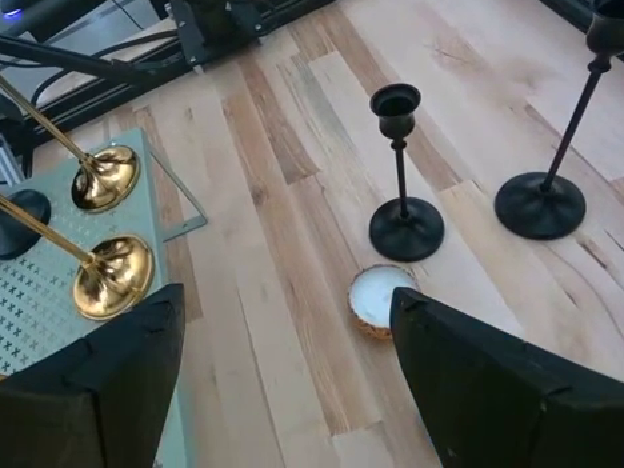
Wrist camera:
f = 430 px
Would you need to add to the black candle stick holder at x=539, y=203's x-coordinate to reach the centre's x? No
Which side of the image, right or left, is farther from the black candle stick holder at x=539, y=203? Left
